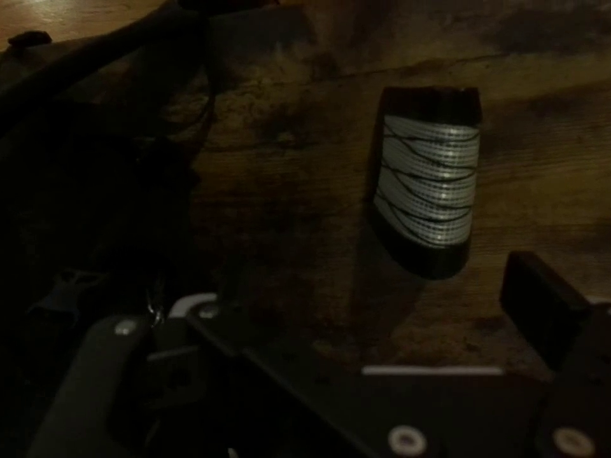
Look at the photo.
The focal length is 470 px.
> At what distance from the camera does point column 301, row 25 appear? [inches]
12.2 in
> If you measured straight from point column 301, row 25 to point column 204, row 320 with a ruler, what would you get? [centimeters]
25.5 cm
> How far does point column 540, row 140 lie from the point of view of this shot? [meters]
0.309 m
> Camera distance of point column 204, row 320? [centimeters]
11.0 cm
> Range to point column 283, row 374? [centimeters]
8.5 cm
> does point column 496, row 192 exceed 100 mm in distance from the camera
yes
